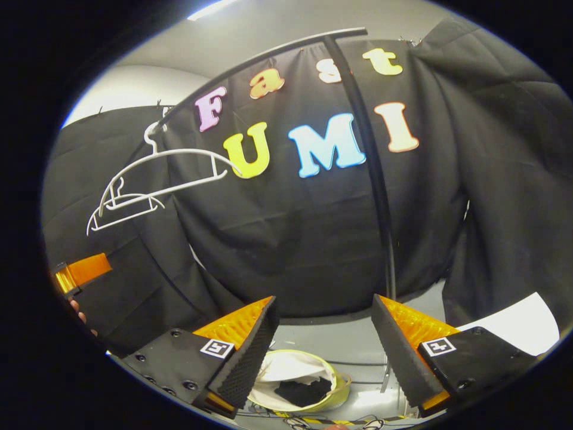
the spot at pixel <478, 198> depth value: 19.3 inches.
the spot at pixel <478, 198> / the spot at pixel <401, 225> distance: 17.2 inches.
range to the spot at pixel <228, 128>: 41.9 inches.
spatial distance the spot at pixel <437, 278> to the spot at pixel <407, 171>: 35.4 inches.
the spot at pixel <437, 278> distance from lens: 37.0 inches.
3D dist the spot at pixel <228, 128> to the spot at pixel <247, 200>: 21.7 inches.
